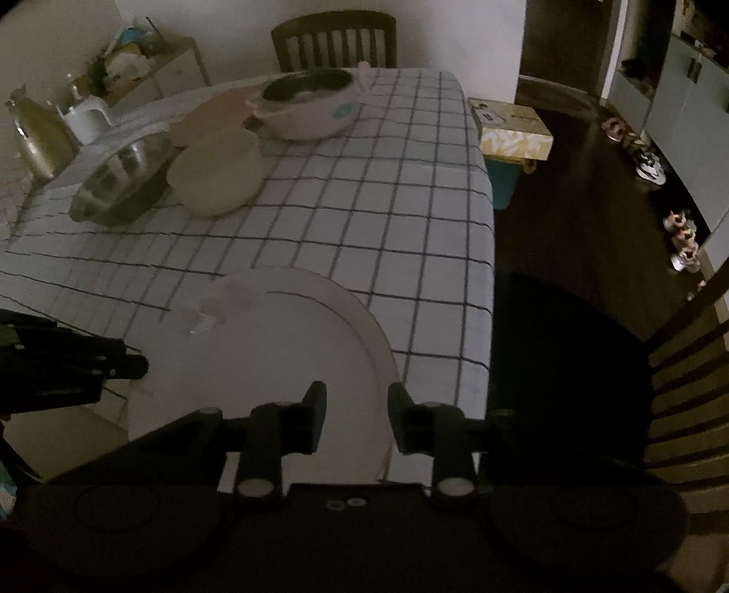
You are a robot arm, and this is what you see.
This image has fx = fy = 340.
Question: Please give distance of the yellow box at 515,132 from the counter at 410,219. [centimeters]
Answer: 98.4 cm

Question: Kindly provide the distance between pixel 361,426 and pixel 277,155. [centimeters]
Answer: 36.4 cm

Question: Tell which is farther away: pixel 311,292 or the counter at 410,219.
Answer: the counter at 410,219

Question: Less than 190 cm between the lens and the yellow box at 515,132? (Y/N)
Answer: Y

